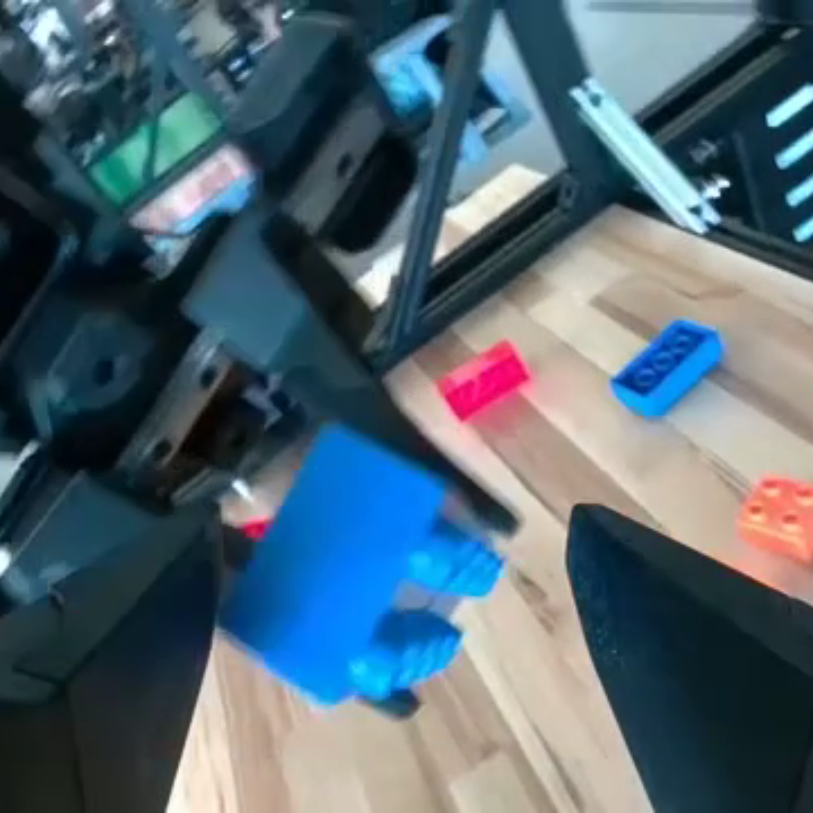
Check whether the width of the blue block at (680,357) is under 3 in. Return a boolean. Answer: True
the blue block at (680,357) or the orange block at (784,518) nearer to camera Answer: Pretty sure it's the orange block.
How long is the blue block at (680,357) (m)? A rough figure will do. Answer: Around 0.07 m long.
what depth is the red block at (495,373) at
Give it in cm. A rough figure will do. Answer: Somewhere near 55 cm.
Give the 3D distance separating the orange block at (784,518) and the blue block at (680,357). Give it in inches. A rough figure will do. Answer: They're about 6 in apart.
